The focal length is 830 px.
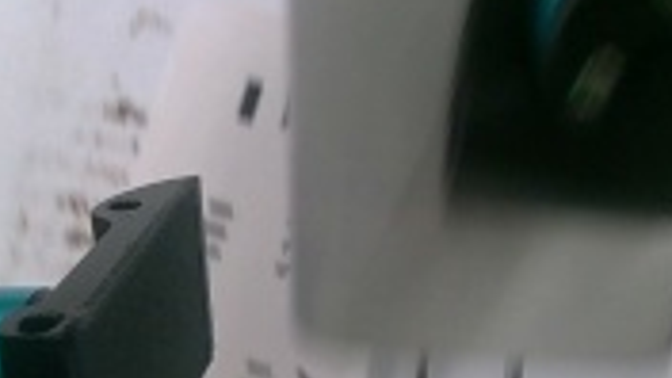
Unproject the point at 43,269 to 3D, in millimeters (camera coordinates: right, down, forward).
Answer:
(-97, 27, 284)

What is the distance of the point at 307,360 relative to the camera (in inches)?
9.41

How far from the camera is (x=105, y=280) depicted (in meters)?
0.08

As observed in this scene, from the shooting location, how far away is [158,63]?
294 millimetres

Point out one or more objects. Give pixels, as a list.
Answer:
- blurred charger (391,150)

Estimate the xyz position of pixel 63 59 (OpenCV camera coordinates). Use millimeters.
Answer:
(-94, -45, 298)

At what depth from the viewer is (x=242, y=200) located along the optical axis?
25.1 centimetres

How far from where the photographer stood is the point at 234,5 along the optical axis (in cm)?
26.3

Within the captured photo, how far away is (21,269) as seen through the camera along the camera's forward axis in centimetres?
28.4

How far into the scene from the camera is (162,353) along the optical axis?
0.10m

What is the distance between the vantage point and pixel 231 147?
0.835 feet

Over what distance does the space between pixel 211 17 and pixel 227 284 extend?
0.08 m
